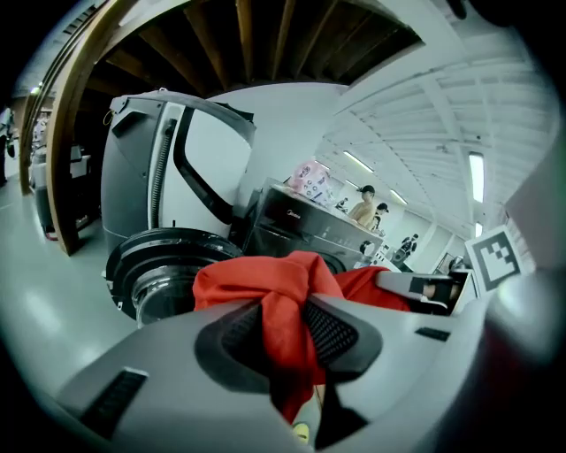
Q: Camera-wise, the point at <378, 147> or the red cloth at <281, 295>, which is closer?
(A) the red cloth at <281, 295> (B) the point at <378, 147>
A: A
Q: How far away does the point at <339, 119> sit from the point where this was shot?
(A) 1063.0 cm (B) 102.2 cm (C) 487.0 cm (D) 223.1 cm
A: D
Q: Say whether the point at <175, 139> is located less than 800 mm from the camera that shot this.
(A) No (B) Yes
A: B
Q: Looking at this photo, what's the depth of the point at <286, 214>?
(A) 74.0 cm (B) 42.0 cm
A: B
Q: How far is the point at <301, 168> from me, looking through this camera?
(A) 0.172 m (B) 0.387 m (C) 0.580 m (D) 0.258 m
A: C
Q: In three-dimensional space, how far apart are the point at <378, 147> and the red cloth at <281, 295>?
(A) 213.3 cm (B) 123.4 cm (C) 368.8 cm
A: C
